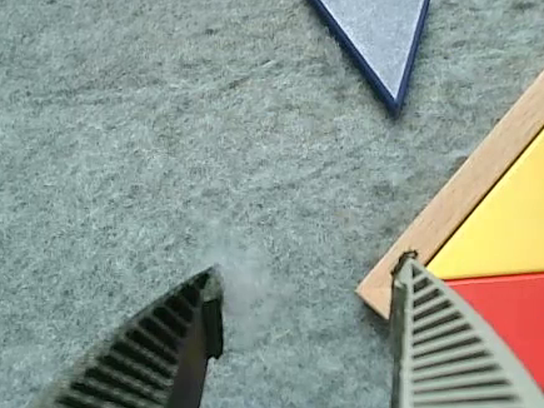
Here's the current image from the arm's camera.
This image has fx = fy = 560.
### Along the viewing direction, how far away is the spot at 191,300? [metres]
Around 0.118 m

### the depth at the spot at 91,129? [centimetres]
Around 21.2 cm

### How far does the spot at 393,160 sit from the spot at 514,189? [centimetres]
Around 3.7 cm

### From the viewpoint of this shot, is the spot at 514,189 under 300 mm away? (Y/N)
Y

